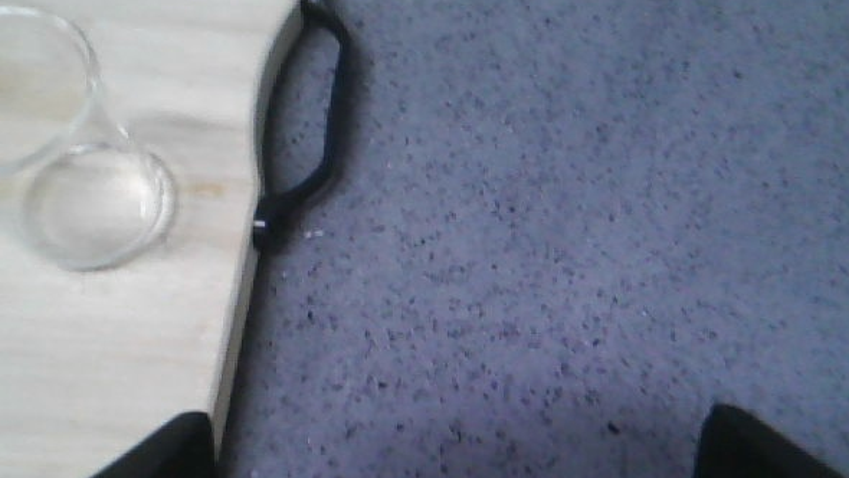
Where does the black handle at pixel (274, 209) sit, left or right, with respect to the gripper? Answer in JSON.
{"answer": "left"}
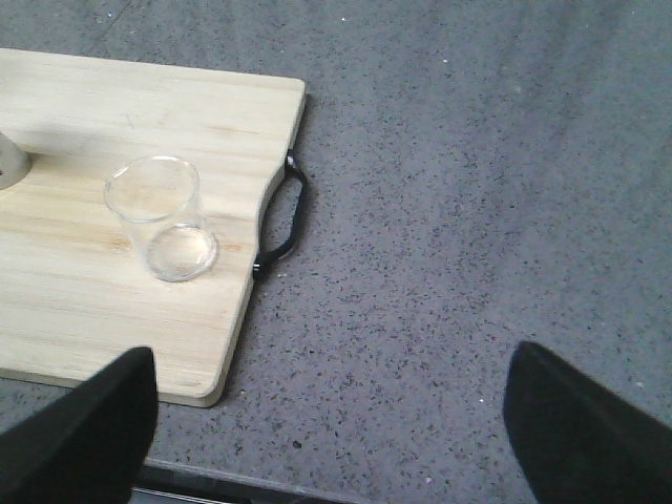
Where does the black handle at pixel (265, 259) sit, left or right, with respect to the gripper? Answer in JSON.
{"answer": "left"}
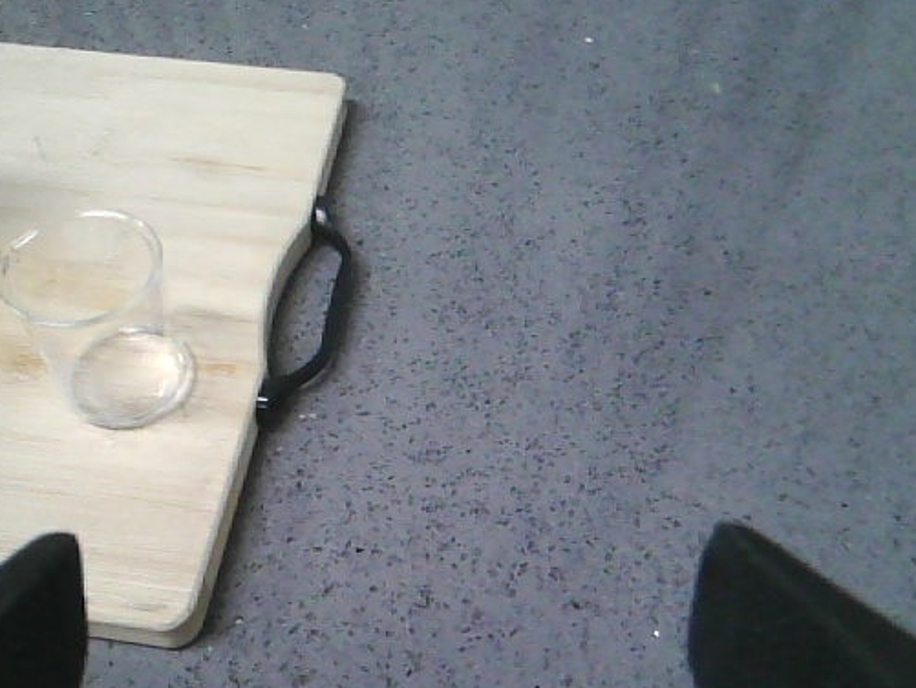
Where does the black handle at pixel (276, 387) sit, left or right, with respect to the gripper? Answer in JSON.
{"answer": "left"}
